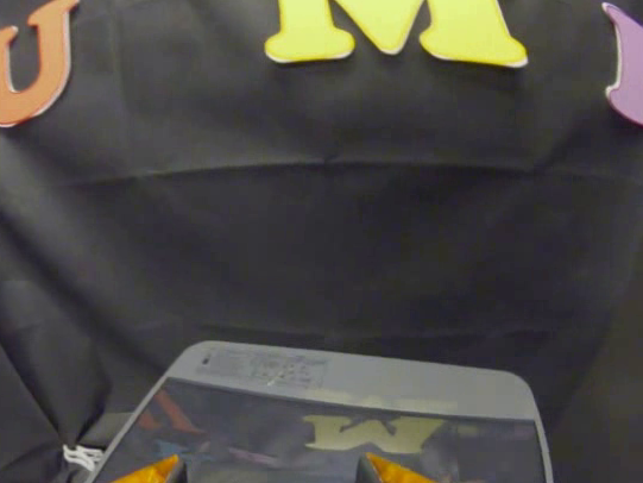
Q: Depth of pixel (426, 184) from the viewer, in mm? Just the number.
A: 550
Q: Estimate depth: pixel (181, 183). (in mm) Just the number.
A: 585
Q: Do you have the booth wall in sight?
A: Yes
